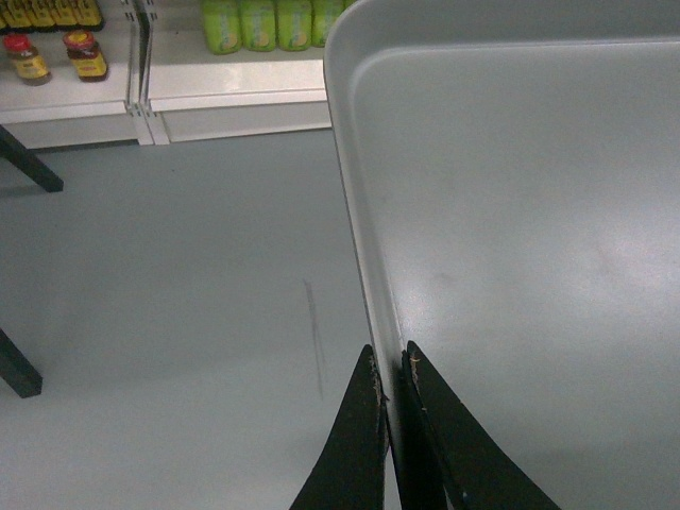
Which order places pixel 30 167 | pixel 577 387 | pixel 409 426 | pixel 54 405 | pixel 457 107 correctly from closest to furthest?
pixel 409 426 < pixel 577 387 < pixel 457 107 < pixel 54 405 < pixel 30 167

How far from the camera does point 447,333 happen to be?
0.356 ft

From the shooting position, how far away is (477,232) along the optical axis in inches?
4.70

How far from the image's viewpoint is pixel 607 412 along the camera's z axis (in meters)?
0.103

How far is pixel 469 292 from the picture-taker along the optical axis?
0.113 m

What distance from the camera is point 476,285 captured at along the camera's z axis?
4.51 inches

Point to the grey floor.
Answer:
(191, 276)

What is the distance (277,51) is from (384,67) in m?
1.267

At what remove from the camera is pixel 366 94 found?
13.5 cm

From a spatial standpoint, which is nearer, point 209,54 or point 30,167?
point 30,167

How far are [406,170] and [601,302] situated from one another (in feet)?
0.209

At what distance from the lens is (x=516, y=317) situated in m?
0.111

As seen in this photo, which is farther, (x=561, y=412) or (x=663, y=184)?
(x=663, y=184)

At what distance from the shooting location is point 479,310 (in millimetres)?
111

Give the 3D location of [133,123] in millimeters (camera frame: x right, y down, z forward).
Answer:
(-589, -385, 1176)

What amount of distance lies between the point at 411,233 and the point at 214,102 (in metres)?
1.174

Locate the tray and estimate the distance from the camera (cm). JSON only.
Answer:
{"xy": [510, 213], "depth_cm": 12.3}

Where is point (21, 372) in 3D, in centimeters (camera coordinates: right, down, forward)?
(-63.4, 21.4, 83.2)

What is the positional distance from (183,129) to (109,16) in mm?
428
